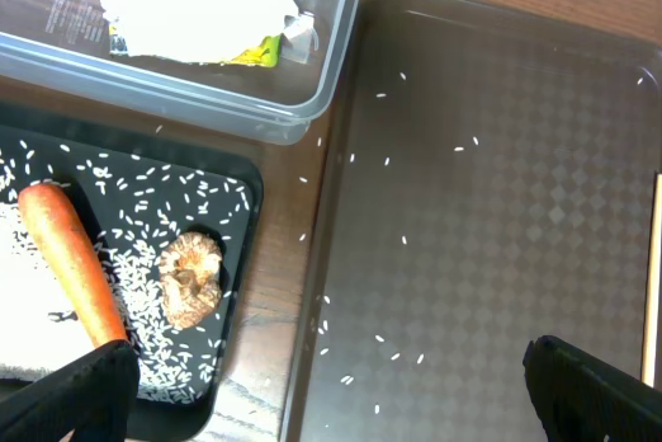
**Am I right that the small brown wrinkled food chunk is wider than 2 centimeters? Answer yes or no.**
yes

**What size is the small brown wrinkled food chunk along its longest edge? A rough figure will do.**
approximately 6 centimeters

**Along the viewing direction, how far away is the small brown wrinkled food chunk? A rough figure will do.**
approximately 28 centimeters

**Which of the two, the carrot or the shallow black tray at column 528, row 126, is further from the camera?**
the shallow black tray

